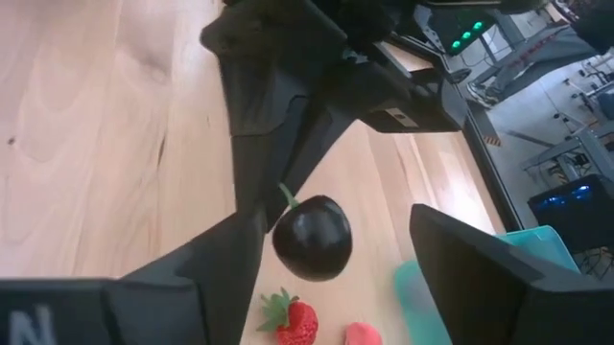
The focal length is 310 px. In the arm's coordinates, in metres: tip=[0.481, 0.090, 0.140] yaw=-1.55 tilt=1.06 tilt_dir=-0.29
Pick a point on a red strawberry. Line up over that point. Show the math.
Red strawberry: at (289, 312)
Where the gripper would land: (337, 224)
Error right in the image ≈ 0.046 m (as if seen from straight overhead; perspective puts the point's pixel left of the landing spot)
Error up in the image ≈ -0.002 m
Image right, in the arm's axes = (cos(yaw), sin(yaw)) = (cos(-1.55), sin(-1.55)) = (0.021, -1.000)
Image up, in the arm's axes = (-sin(yaw), cos(yaw)) = (1.000, 0.021)
Move = error right × image right + error up × image up = 0.046 × (0.021, -1.000) + (-0.002) × (1.000, 0.021) = (-0.001, -0.046) m
Goal = tip + move = (0.481, 0.090) + (-0.001, -0.046) = (0.480, 0.044) m
Length of the move = √((-0.001)² + (-0.046)²) = 0.046 m
Lined up already (within 0.02 m)? 0.046 ≥ 0.02, so no
